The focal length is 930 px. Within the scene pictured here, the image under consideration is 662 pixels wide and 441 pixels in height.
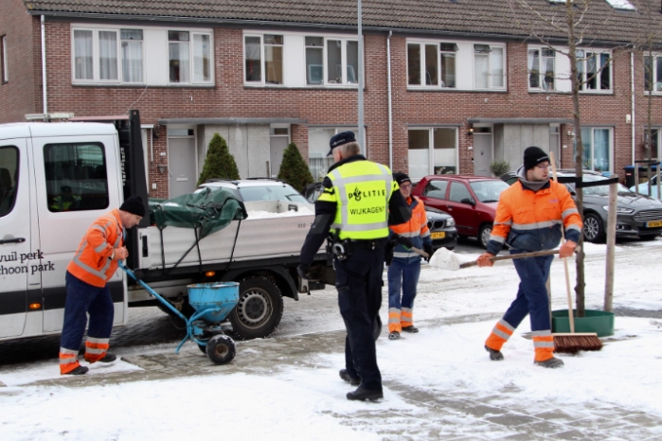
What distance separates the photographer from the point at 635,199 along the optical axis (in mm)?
21437

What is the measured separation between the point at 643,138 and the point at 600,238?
16.0 m

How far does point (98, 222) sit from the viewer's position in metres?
8.40

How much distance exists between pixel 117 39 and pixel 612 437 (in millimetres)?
22630

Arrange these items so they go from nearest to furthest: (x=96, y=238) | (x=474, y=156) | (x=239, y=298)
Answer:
(x=96, y=238) < (x=239, y=298) < (x=474, y=156)

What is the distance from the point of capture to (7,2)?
1066 inches

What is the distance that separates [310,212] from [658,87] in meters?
28.2

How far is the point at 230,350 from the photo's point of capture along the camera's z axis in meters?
8.68

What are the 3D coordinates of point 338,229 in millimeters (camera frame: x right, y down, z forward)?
(57, 69, 7017)

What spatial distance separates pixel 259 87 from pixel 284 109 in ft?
3.54

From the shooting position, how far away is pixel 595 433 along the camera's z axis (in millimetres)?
6028

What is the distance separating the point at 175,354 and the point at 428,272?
8224 millimetres

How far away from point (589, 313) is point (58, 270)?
531cm

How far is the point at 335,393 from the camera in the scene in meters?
7.25

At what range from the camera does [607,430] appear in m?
6.10

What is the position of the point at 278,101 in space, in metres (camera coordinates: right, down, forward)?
(-1.61, -3.66, 28.64)

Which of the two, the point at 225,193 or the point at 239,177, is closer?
the point at 225,193

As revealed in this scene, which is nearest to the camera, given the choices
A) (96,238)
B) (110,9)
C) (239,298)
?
(96,238)

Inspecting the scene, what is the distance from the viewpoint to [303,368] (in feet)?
27.4

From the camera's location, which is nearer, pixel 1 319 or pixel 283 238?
pixel 1 319

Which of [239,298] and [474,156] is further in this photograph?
[474,156]

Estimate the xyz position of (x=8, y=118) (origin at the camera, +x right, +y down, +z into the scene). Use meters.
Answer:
(-9.72, -3.07, 27.90)

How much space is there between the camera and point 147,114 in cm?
2665
